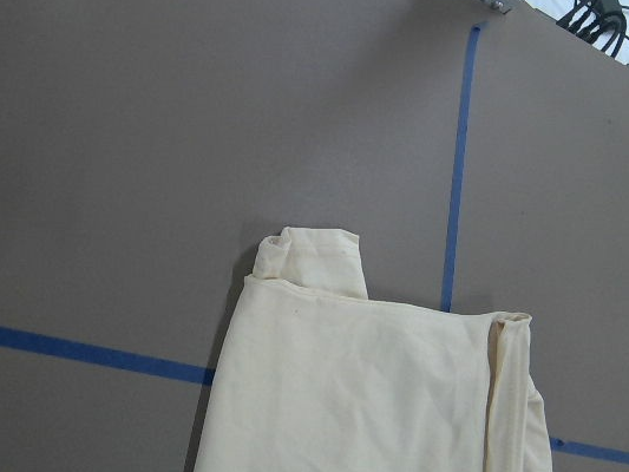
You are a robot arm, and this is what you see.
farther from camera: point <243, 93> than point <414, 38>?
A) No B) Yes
A
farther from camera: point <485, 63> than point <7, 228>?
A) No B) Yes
B
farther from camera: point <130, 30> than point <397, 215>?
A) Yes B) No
B
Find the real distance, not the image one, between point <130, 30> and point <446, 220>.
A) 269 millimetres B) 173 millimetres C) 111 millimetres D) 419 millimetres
A
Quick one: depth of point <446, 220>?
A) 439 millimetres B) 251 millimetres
A
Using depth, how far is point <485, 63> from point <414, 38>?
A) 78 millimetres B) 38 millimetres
A
